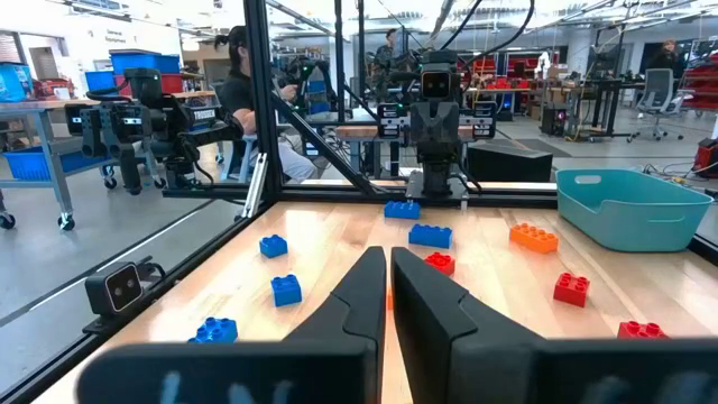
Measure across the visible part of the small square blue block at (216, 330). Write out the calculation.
Actual span ≈ 3.9 cm
Edges: (198, 330), (237, 330)
Span in the image = 237 - 198 = 39 px
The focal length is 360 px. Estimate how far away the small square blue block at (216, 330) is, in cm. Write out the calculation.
Depth = focal length * actual span / span in the image = 360 * 3.9 / 39 = 36.0 cm
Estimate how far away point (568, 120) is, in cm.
503.7
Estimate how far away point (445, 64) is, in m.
0.593
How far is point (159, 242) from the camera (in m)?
3.012
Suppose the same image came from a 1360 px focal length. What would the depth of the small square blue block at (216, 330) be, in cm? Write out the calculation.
Depth = focal length * actual span / span in the image = 1360 * 3.9 / 39 = 136.0 cm
